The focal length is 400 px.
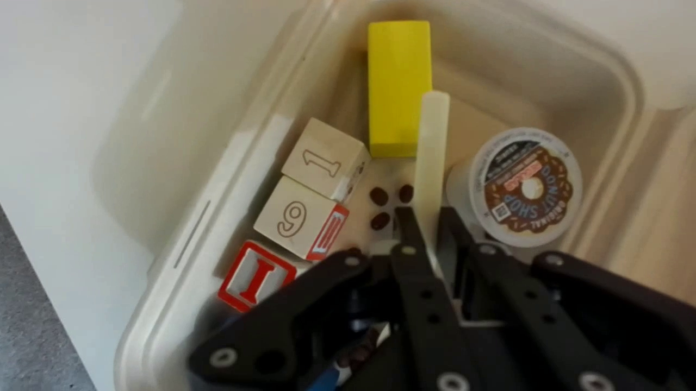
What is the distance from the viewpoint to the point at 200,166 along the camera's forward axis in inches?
8.82

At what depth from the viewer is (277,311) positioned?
9.8cm

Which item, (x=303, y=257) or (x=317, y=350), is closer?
(x=317, y=350)

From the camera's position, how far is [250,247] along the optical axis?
0.186 meters

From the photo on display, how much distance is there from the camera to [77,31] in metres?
0.232

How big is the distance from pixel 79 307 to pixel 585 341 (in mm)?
243

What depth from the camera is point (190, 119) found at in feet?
0.743

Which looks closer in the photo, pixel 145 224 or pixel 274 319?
pixel 274 319

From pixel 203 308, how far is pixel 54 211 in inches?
4.35

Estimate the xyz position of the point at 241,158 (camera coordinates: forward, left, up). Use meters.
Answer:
(0.181, 0.049, 0.018)

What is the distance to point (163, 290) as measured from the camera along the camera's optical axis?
17.3 cm

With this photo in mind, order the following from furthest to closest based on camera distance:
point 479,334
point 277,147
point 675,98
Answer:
point 675,98 → point 277,147 → point 479,334

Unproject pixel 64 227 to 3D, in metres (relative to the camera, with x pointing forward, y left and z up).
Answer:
(0.223, 0.160, -0.017)

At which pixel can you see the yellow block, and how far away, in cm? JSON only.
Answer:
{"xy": [399, 81], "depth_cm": 18.8}

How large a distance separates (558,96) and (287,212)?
151mm

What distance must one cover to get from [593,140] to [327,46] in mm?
134

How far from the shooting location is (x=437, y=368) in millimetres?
72

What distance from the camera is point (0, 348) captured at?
109.3cm
